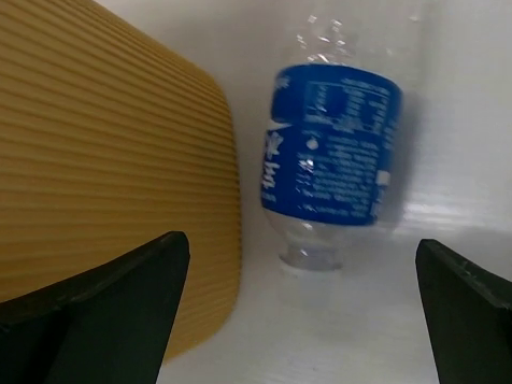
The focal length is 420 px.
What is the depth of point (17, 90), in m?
0.14
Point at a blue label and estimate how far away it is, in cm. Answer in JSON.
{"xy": [335, 112], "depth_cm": 18.5}
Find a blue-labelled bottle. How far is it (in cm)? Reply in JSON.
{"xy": [354, 23], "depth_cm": 24.8}
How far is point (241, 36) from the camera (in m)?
0.28
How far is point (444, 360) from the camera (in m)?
0.12
